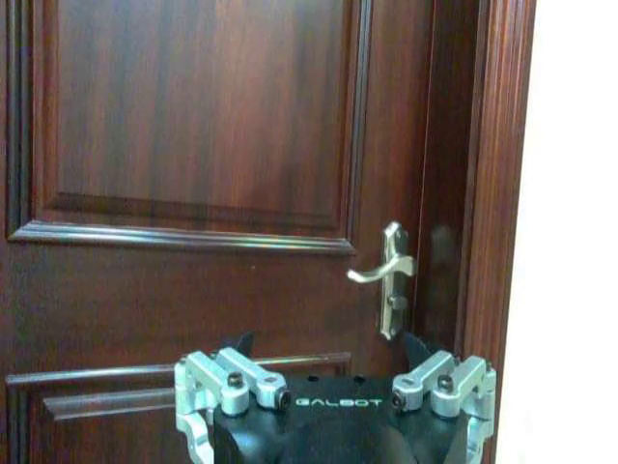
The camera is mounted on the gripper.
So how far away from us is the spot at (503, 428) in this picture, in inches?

20.4 in.

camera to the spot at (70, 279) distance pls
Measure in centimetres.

39.4 cm.

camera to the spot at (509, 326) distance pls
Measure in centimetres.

50.3 cm.

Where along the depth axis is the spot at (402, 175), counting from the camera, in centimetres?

53.3 cm.

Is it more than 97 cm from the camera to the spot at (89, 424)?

No.

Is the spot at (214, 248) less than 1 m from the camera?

Yes.

